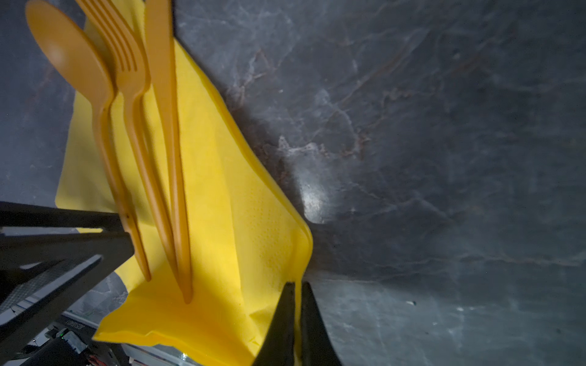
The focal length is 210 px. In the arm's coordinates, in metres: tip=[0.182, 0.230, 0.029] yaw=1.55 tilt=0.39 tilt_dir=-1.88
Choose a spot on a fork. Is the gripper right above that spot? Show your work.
Fork: at (125, 46)
Where the gripper would land: (306, 264)
Offset right in the image ≈ -0.089 m
Offset up in the image ≈ 0.100 m
Image right, in the arm's axes = (cos(yaw), sin(yaw)) = (cos(1.55), sin(1.55)) = (0.021, 1.000)
Image up, in the arm's axes = (-sin(yaw), cos(yaw)) = (-1.000, 0.021)
Move = offset right * image right + offset up * image up = -0.089 * (0.021, 1.000) + 0.100 * (-1.000, 0.021) = (-0.102, -0.087) m
Goal = tip + move = (0.182, 0.230) + (-0.102, -0.087) = (0.080, 0.143) m
Length of the move = sqrt((-0.102)^2 + (-0.087)^2) = 0.134 m
Lined up (within 0.02 m)? 0.134 >= 0.02, so no
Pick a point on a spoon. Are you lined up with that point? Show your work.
Spoon: at (68, 47)
Where the gripper would land: (306, 264)
Offset right in the image ≈ -0.129 m
Offset up in the image ≈ 0.102 m
Image right, in the arm's axes = (cos(yaw), sin(yaw)) = (cos(1.55), sin(1.55)) = (0.021, 1.000)
Image up, in the arm's axes = (-sin(yaw), cos(yaw)) = (-1.000, 0.021)
Move = offset right * image right + offset up * image up = -0.129 * (0.021, 1.000) + 0.102 * (-1.000, 0.021) = (-0.105, -0.127) m
Goal = tip + move = (0.182, 0.230) + (-0.105, -0.127) = (0.077, 0.103) m
Length of the move = sqrt((-0.105)^2 + (-0.127)^2) = 0.165 m
Lined up (within 0.02 m)? 0.165 >= 0.02, so no
